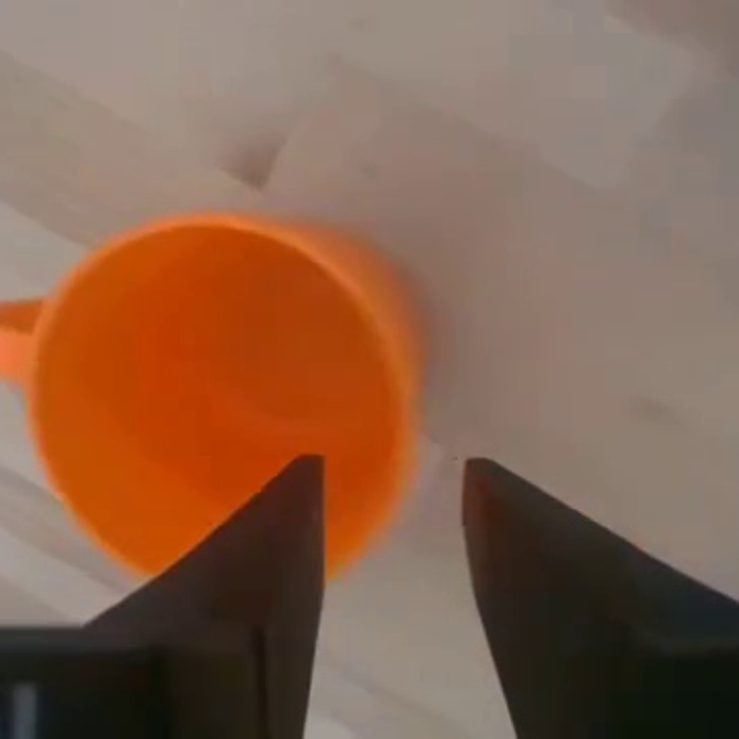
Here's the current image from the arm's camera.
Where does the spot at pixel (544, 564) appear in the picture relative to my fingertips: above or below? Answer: below
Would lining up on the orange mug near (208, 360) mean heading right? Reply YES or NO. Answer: NO
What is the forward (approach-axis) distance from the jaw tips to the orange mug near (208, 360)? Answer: 113 mm
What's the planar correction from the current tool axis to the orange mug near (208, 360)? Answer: left: 55 mm, down: 20 mm
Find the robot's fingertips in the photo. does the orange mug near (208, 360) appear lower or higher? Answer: higher
